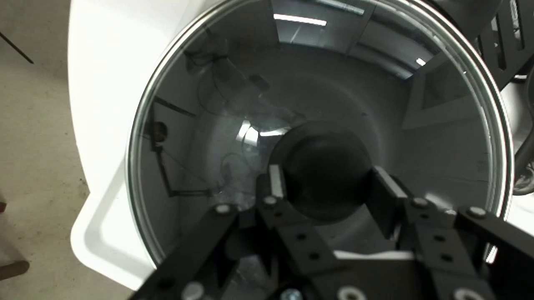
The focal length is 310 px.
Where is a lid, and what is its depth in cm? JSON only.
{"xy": [353, 74], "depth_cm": 20.6}
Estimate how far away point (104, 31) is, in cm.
31.8
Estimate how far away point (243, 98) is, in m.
0.21
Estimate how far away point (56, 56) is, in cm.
104.3
